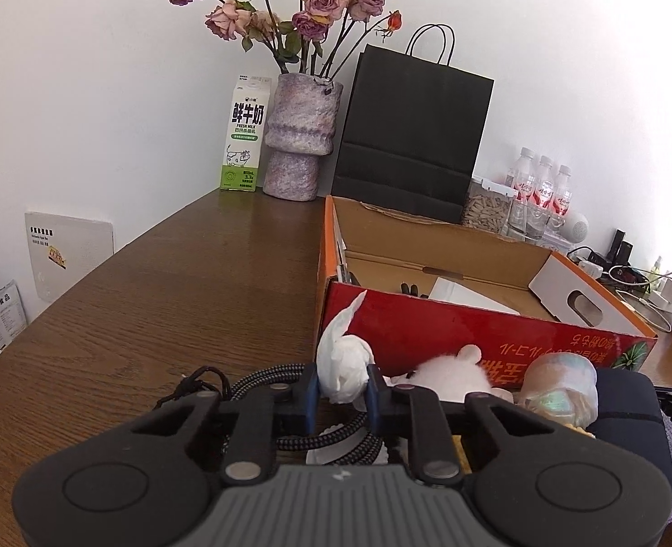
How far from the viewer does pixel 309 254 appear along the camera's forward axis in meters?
0.407

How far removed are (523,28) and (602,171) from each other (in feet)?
1.387

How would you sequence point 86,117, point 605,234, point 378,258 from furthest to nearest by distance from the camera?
1. point 605,234
2. point 86,117
3. point 378,258

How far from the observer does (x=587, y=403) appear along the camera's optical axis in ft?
0.491

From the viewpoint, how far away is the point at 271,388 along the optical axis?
9.5cm

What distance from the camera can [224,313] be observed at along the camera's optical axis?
0.259m

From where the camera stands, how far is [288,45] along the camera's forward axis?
500 mm

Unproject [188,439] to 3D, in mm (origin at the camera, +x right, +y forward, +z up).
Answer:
(-34, 65, -37)

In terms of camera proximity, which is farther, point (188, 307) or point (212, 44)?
point (212, 44)

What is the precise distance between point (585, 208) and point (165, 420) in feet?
3.198

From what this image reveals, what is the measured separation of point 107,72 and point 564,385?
1019 mm

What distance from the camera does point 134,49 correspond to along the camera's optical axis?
57.8 cm

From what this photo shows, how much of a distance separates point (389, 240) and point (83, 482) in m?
0.391

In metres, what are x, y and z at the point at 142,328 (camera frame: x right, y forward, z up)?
(-0.144, 0.220, -0.039)

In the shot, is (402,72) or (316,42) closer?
(316,42)

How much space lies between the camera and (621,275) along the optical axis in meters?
0.708

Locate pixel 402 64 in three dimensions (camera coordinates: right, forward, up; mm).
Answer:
(119, 530, 386)

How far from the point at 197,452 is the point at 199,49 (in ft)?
2.649

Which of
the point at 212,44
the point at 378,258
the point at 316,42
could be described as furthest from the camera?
the point at 212,44

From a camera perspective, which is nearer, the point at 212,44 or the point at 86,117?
the point at 212,44

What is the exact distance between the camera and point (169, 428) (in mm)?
75

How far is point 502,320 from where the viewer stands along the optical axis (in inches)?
7.41

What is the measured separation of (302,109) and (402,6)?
0.348 meters
